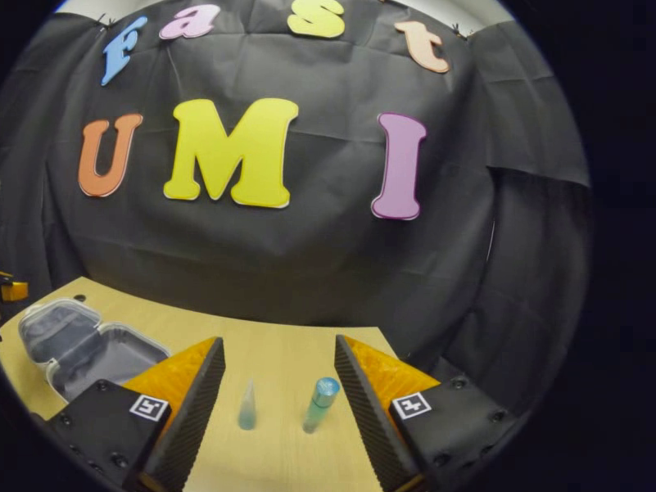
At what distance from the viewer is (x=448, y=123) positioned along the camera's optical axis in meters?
0.69

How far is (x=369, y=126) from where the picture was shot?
66.4 cm

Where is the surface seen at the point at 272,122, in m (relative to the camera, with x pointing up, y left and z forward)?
(0.377, 0.133, 0.640)

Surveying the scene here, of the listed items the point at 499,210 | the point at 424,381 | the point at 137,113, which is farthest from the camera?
the point at 499,210

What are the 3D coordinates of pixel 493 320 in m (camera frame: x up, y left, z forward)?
(-0.290, -0.617, 0.805)

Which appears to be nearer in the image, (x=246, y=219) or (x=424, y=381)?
(x=424, y=381)

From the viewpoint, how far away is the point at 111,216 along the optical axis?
65.9 centimetres

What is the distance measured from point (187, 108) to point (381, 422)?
0.85 m

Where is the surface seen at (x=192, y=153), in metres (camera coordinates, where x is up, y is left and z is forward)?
(0.301, 0.366, 0.640)

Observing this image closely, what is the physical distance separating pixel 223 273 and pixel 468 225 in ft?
2.55

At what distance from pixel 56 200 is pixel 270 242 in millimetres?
898

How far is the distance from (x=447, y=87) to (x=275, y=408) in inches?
42.54

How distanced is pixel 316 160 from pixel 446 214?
42.3 centimetres

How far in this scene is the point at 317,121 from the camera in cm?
65.0

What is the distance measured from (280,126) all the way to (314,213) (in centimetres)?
28.1

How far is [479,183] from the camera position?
2.501 ft

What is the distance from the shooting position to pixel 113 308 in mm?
630

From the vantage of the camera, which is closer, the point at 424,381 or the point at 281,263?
the point at 424,381

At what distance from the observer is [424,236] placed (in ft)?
2.51

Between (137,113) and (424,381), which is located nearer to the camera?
(424,381)

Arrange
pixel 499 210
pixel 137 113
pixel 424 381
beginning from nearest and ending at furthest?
pixel 424 381 → pixel 137 113 → pixel 499 210

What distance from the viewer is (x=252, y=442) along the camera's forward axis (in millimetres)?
333

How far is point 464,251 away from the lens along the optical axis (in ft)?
2.60
